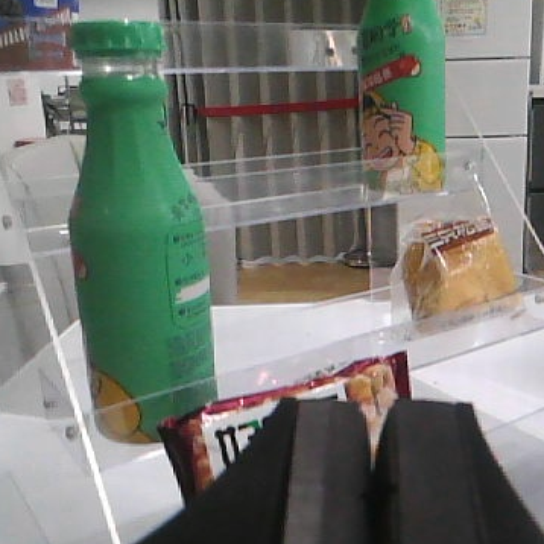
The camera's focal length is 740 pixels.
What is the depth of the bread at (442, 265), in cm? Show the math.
Real size ≈ 7.4 cm
Edges: (403, 275), (503, 250)
Size in pixels = √((503 − 403)² + (275 − 250)²) = 103 px
Depth = focal length × real size / size in pixels = 740 × 7.4 / 103 = 53.2 cm
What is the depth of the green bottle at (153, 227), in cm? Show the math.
Real size ≈ 6.3 cm
Edges: (70, 237), (203, 222)
Size in pixels = √((203 − 70)² + (237 − 222)²) = 134 px
Depth = focal length × real size / size in pixels = 740 × 6.3 / 134 = 34.8 cm
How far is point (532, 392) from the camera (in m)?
0.674
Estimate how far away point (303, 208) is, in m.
0.500
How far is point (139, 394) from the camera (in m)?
0.374
